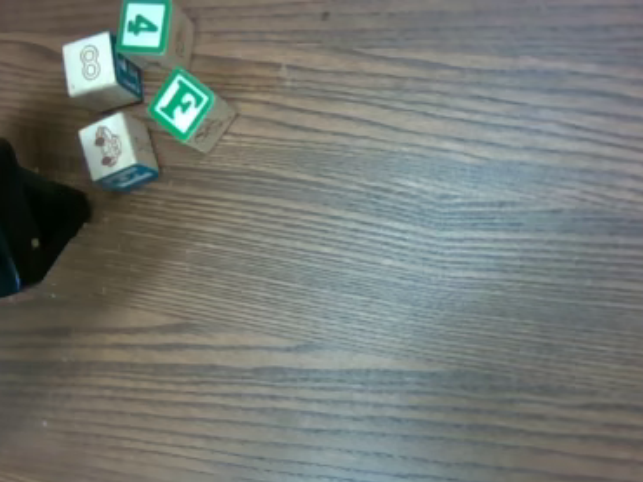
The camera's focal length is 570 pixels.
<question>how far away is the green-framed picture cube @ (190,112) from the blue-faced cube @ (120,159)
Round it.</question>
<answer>around 0.05 metres</answer>
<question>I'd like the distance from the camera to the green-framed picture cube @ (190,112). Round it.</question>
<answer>around 0.30 metres</answer>
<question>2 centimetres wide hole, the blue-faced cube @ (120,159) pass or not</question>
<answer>no</answer>
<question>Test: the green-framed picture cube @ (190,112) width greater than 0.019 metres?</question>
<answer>yes</answer>
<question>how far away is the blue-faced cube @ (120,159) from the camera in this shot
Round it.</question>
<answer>around 0.31 metres</answer>
